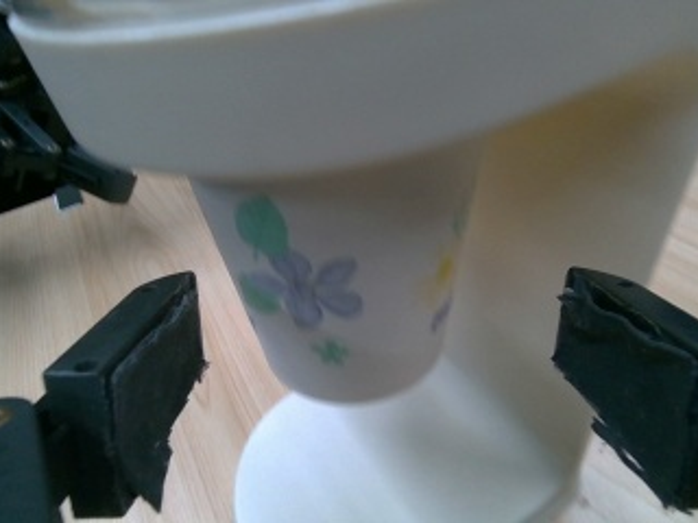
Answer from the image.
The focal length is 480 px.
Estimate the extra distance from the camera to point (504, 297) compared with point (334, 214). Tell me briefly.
By about 7.6 cm.
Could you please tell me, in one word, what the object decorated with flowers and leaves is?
Cup
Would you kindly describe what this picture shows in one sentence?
A white cup with a floral pattern sits within a white stand-like object on a light wooden surface, with black gripper fingers on either side.
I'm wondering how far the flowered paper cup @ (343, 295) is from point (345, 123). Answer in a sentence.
My estimate is 4.5 cm.
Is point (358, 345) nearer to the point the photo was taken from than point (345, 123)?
nope
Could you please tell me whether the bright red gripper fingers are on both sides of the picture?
Yes, but they are black, not red.
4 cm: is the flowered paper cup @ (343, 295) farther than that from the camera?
yep
